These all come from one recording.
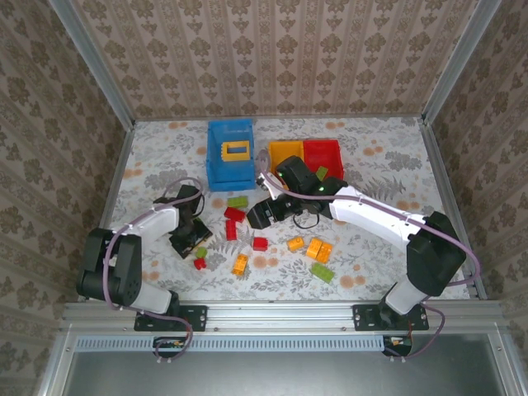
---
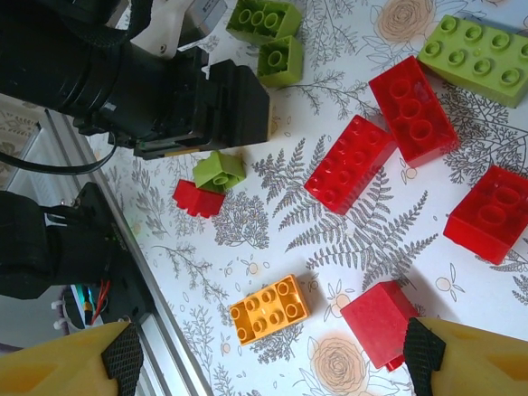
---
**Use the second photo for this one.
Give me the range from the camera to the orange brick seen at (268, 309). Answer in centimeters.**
25.8 cm

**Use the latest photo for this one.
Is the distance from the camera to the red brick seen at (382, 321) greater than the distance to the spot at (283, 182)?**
no

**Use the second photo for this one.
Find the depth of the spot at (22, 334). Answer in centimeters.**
46.4 cm

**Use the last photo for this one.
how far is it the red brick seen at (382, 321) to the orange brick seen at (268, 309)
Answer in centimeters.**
8.9 cm

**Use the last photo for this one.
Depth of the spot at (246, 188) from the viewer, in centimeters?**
31.2 cm

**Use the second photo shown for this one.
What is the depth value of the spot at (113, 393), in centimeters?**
7.8 cm

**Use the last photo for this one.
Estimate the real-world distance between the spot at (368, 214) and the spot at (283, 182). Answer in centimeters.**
7.6 cm

